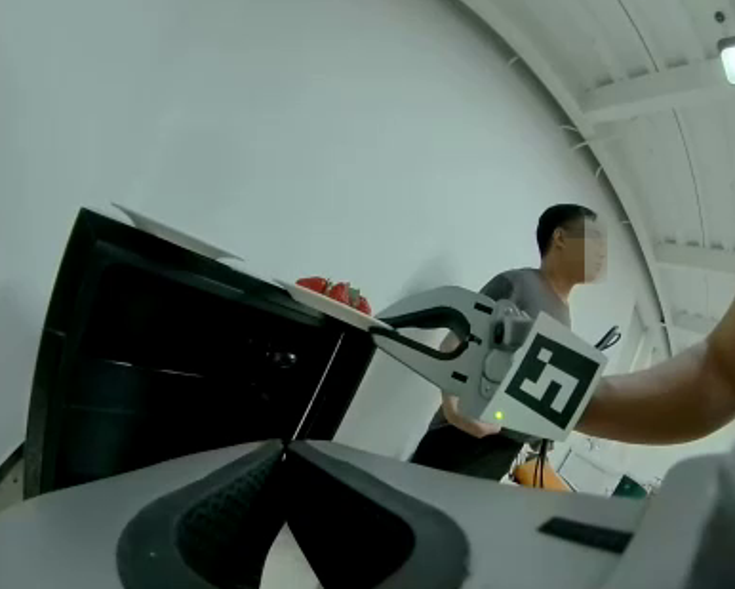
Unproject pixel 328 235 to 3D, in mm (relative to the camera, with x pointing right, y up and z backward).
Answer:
(-141, 224, -1071)

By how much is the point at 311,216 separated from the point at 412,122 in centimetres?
63.1

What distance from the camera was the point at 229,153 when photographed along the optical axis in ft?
2.786

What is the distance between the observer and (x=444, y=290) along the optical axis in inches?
11.02

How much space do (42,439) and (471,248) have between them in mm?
1560

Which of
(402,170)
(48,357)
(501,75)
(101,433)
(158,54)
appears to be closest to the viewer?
(48,357)

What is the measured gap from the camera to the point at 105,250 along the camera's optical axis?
17.2cm

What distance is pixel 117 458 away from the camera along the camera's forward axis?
425 millimetres

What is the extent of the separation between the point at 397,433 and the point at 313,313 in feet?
3.702

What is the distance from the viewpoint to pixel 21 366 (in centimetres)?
46.1

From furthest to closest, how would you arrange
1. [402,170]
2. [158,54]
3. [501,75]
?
[501,75] → [402,170] → [158,54]

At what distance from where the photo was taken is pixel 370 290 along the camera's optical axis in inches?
46.91

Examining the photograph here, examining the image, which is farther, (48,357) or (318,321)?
(318,321)

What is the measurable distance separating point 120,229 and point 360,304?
24.3cm

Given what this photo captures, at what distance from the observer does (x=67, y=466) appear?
1.088 ft

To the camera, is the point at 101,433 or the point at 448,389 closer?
the point at 448,389

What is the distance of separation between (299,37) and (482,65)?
3.378ft

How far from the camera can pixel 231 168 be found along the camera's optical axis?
2.825ft

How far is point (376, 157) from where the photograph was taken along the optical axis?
1119 millimetres

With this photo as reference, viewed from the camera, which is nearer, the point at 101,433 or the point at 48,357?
the point at 48,357

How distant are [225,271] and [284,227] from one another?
758 mm

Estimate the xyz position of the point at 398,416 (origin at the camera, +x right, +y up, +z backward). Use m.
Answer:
(0.161, -0.554, -1.294)

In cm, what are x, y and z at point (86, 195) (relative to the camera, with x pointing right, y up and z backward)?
(-82.3, 32.0, -57.6)
